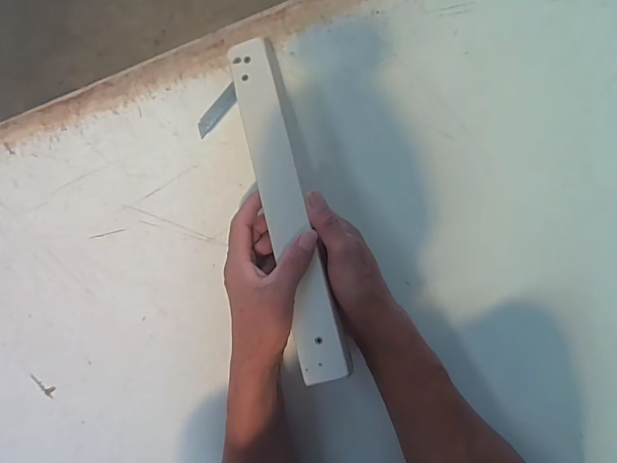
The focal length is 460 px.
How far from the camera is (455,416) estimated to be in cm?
42.7

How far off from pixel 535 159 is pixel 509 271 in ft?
0.42

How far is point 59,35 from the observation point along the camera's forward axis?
1.66 m

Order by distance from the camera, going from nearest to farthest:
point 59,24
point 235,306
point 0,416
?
point 235,306 → point 0,416 → point 59,24

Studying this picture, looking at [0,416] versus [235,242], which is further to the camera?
[0,416]

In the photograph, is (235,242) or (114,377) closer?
(235,242)

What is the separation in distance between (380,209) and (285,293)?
0.17 metres

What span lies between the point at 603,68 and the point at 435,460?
472mm

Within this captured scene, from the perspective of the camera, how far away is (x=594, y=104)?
1.725ft

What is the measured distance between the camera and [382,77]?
1.779 ft

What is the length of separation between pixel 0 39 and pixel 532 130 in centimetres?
187.6

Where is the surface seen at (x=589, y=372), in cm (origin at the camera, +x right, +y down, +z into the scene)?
(30.7, 15.4, 51.0)

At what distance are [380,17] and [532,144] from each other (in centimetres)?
23.0

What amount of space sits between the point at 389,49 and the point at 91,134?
0.37 meters

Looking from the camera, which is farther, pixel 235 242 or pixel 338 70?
pixel 338 70

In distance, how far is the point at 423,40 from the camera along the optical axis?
54.8 centimetres

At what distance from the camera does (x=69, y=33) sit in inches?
65.29

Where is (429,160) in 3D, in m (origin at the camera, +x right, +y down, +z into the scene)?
(0.139, -0.082, 0.529)

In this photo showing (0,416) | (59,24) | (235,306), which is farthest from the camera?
(59,24)

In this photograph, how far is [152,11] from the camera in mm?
1615

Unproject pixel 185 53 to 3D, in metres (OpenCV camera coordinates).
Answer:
(-0.146, -0.211, 0.539)

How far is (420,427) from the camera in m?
0.44

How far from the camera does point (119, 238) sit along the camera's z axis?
1.686ft
